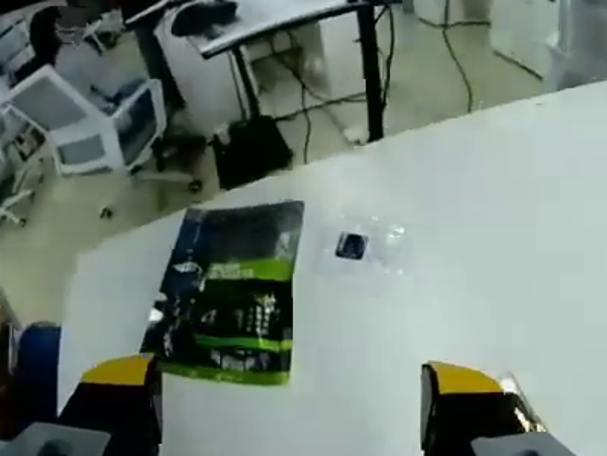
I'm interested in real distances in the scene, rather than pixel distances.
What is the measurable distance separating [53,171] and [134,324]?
2.655 meters

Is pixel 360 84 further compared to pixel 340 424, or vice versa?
pixel 360 84

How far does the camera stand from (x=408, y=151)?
0.308m

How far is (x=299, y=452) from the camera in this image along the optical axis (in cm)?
15.5

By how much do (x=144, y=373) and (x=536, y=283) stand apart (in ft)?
0.824

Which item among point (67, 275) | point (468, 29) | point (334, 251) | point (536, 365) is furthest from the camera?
point (468, 29)

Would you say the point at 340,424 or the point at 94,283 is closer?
the point at 340,424

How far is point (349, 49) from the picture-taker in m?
1.551

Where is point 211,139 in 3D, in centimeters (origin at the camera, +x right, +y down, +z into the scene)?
(-49.1, -47.6, 163.2)

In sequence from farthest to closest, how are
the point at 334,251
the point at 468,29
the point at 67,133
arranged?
the point at 468,29, the point at 67,133, the point at 334,251

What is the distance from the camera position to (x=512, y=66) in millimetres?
1938

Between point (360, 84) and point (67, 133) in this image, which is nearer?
point (67, 133)

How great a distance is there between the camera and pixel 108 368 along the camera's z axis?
0.089 meters

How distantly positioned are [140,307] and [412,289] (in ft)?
0.699

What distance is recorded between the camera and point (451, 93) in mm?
1746

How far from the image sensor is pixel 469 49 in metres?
2.191

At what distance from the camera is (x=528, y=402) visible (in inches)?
5.66

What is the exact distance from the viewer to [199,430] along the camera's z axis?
169mm

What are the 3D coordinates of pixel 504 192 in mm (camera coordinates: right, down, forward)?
(186, -31, 255)

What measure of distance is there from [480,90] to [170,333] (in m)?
2.195

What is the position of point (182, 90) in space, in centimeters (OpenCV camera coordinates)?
(-60.5, -69.2, 143.4)

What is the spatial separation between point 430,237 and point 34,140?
334.5cm

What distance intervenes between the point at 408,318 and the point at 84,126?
1.282 m
